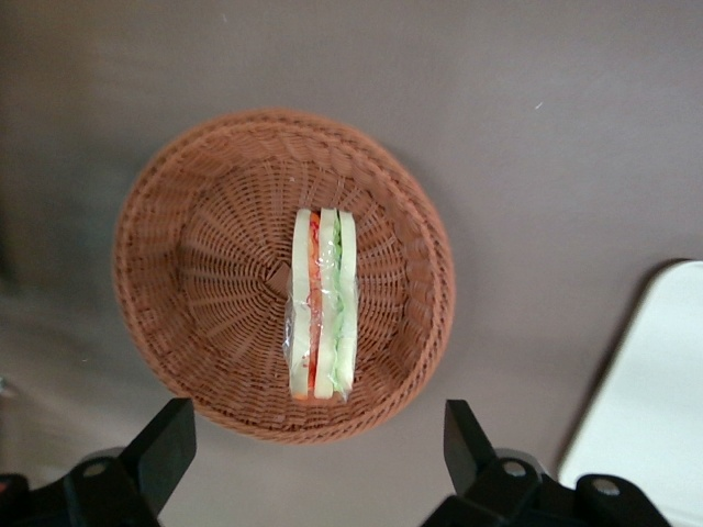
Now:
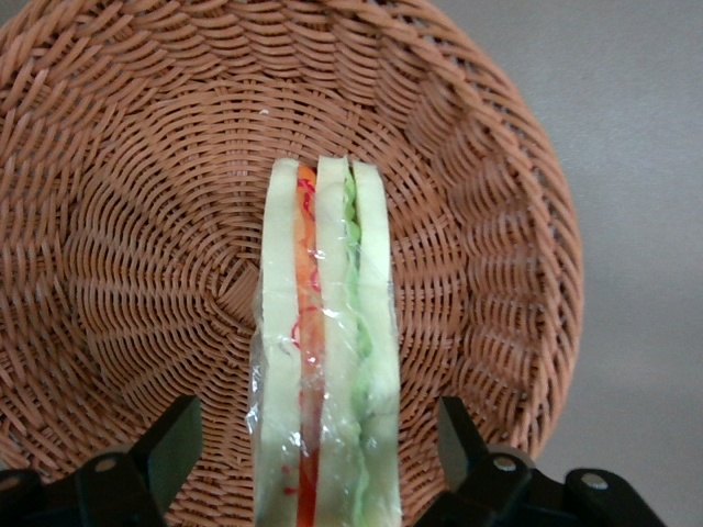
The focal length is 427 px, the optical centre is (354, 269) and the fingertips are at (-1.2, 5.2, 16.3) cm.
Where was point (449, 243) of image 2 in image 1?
[395, 252]
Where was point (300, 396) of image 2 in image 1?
[310, 328]
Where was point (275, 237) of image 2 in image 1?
[298, 253]
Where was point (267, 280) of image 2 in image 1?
[295, 275]
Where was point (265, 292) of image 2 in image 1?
[294, 281]
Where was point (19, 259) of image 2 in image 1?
[156, 259]
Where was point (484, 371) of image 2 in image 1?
[413, 324]
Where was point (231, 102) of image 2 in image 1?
[273, 174]
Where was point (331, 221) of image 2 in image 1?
[326, 244]
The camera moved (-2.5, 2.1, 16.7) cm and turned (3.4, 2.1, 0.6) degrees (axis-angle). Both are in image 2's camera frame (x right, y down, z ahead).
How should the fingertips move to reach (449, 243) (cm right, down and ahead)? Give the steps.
In image 1: (395, 252)
Lens distortion: small
Corrected for the turn = (395, 252) rotated by (-3.4, -2.1, -0.6) degrees = (379, 277)
Disparity in x = 379 − 449 = -70 px
Pixels from centre = 379 − 354 = 25 px
Depth = (focal length × move right − pixels from centre × move ahead) / disparity = (427 × (-2.5) − 25 × 16.7) / (-70) = (-1067.5 − 417.5) / (-70) = -1485 / (-70) = 21.2 cm
Right of the camera = (x − centre x) × depth / focal length = (449 − 354) × 21.2 / 427 = 4.7 cm
Down from the camera = (y − centre y) × depth / focal length = (243 − 269) × 21.2 / 427 = -1.3 cm
From the fingertips = (right, down, depth) − fingertips = (4.7, -1.3, 21.2) − (-1.2, 5.2, 16.3) = (5.9, -6.5, 4.9) cm
Between the fingers? no
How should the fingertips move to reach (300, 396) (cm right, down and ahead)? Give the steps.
In image 1: (310, 328)
Lens distortion: small
Corrected for the turn = (310, 328) rotated by (-3.4, -2.1, -0.6) degrees = (294, 355)
Disparity in y = 355 − 396 = -41 px
Pixels from centre = 355 − 269 = 86 px
Depth = (focal length × move down − pixels from centre × move ahead) / disparity = (427 × 2.1 − 86 × 16.7) / (-41) = (896.7 − 1436.2) / (-41) = -539.5 / (-41) = 13.2 cm
Right of the camera = (x − centre x) × depth / focal length = (300 − 354) × 13.2 / 427 = -1.7 cm
Down from the camera = (y − centre y) × depth / focal length = (396 − 269) × 13.2 / 427 = 3.9 cm
From the fingertips = (right, down, depth) − fingertips = (-1.7, 3.9, 13.2) − (-1.2, 5.2, 16.3) = (-0.5, -1.3, -3.1) cm
Between the fingers? maybe
